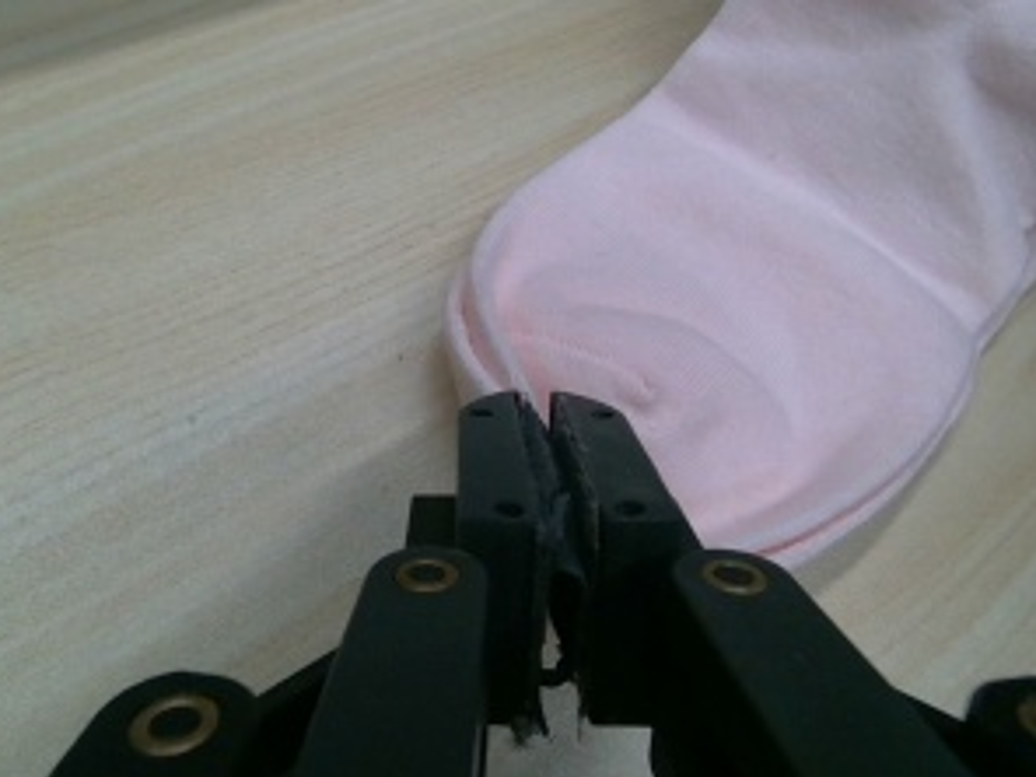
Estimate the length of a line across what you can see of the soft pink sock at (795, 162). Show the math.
Real size ≈ 8.5 cm
Edges: (682, 57), (985, 337)
Apparent size = √((985 - 682)² + (337 - 57)²) = 413 px
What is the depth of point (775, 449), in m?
0.115
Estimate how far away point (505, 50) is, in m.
0.163
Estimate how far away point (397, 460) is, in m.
0.115
